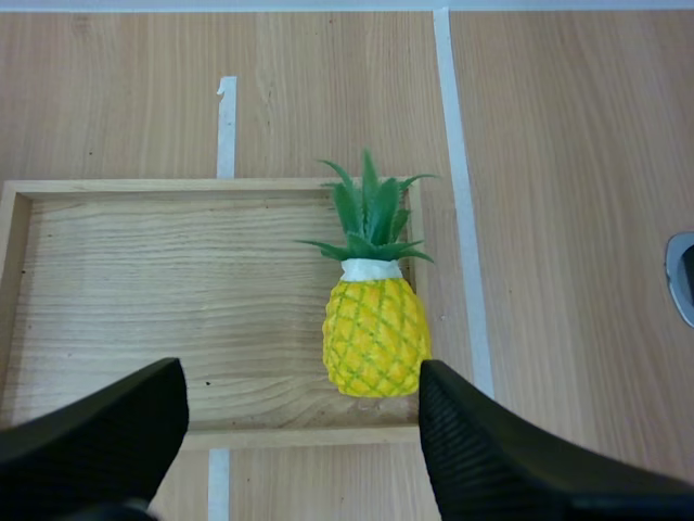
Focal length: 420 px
> From the camera, how far is point <127, 348>?
About 25.4 cm.
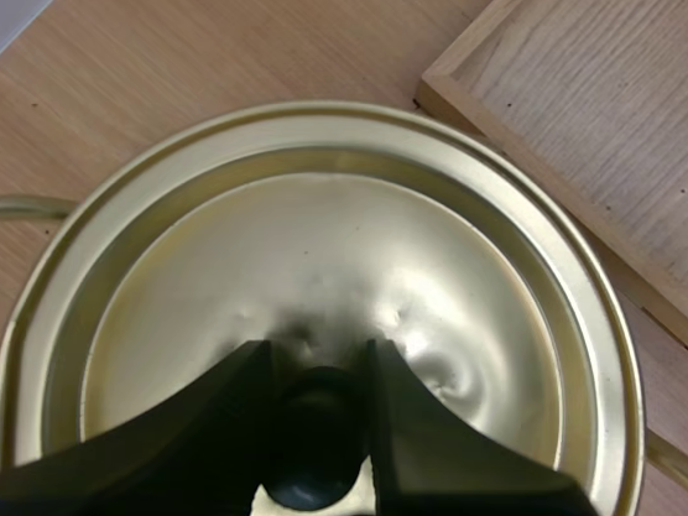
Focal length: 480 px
> From the camera, how far is point <17, 45>?
About 21.3 cm.
